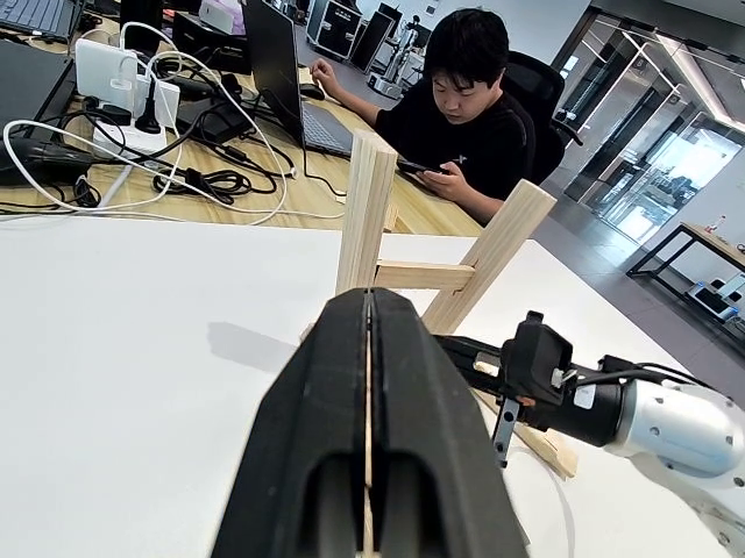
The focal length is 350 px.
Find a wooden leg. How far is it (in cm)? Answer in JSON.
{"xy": [529, 204], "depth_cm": 31.7}
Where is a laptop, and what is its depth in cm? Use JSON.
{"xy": [314, 124], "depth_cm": 94.9}
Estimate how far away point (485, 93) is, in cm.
92.4
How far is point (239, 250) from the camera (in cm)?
44.9
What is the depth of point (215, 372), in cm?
31.1
